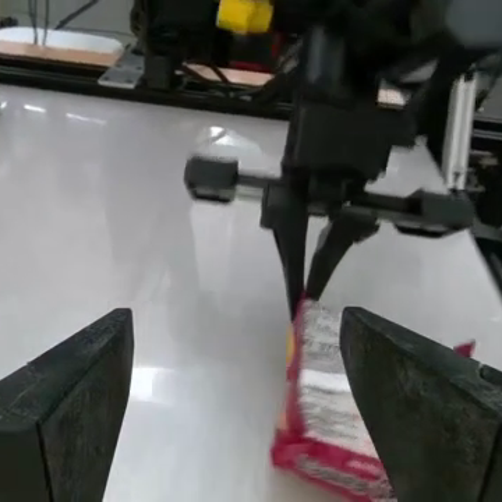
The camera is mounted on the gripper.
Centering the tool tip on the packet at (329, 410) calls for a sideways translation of 5.7 centimeters to the right.
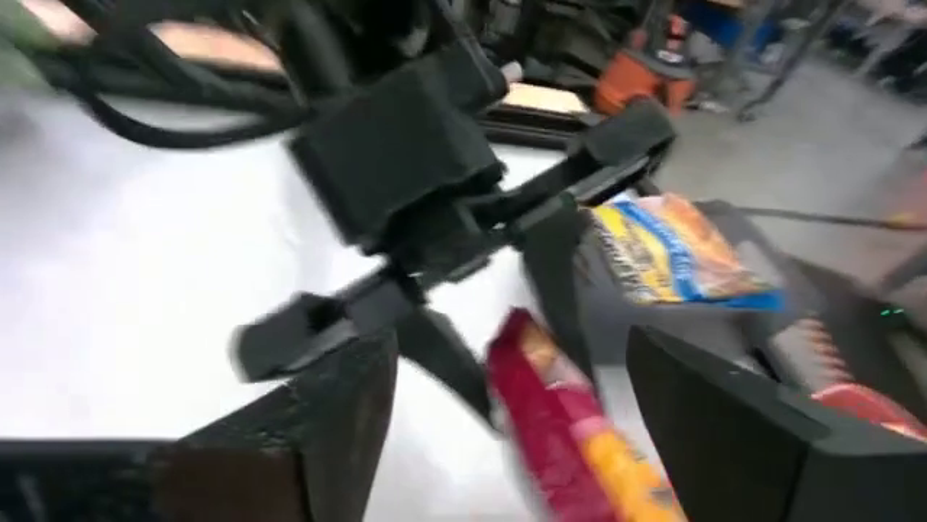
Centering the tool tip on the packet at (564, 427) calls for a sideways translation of 1.7 centimeters to the right.
